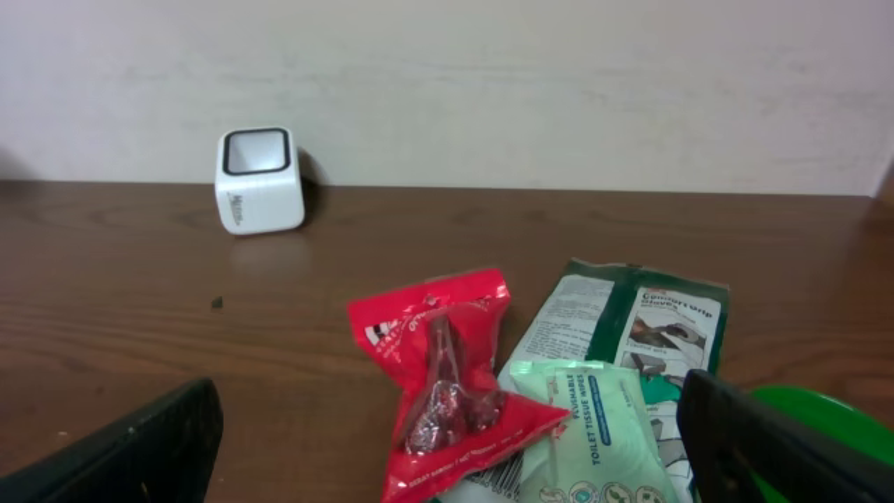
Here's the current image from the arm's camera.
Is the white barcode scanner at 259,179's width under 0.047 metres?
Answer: no
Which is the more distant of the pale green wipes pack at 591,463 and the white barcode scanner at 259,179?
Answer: white barcode scanner
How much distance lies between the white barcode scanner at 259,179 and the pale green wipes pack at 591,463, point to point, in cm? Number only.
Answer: 40.6
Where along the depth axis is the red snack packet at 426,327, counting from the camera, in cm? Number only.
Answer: 27.1
